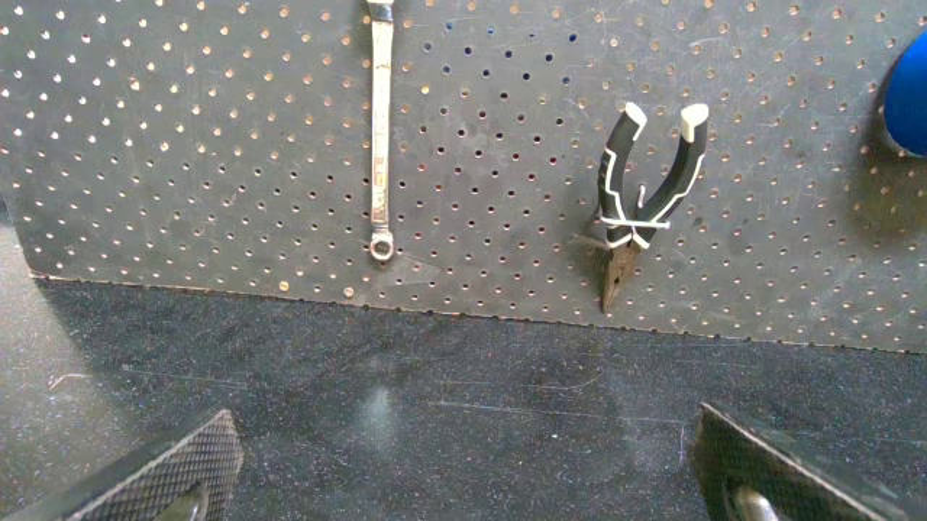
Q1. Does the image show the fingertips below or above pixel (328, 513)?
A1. The fingertips appear above pixel (328, 513) in the image.

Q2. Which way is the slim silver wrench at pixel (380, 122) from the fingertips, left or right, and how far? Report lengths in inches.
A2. The arm's lateral step to align the jaws with the slim silver wrench at pixel (380, 122) is 2.5 inches left.

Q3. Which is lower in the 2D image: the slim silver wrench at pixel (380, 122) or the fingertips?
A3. The fingertips are lower in the 2D image.

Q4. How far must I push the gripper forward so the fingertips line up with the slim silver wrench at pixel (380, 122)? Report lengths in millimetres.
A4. The approach-axis offset between the TCP and the slim silver wrench at pixel (380, 122) is 243 millimetres.

